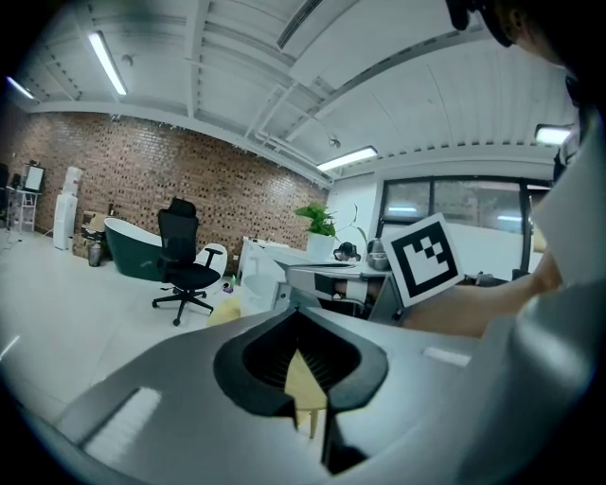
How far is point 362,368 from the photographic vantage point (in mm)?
59

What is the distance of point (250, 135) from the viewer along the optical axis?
7.801 feet

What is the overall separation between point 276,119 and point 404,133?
2.078m

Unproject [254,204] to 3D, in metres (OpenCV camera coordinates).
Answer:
(-0.902, -0.717, 2.649)

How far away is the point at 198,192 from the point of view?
81.74 inches

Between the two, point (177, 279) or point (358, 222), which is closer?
point (177, 279)

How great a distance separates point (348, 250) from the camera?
200.3 cm

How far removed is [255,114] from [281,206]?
183.6cm

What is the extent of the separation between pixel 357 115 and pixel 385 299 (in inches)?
96.85

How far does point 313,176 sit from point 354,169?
3.116 ft

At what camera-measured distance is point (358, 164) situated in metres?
2.824

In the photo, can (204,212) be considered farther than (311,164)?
No

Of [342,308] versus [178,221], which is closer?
[342,308]

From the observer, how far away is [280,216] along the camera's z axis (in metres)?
2.993

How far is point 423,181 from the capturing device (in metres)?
2.046

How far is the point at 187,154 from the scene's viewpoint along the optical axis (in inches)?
73.23

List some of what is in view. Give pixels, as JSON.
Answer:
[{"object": "microwave", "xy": [258, 274]}]

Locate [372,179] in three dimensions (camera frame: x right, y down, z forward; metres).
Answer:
(1.483, -1.277, 2.647)
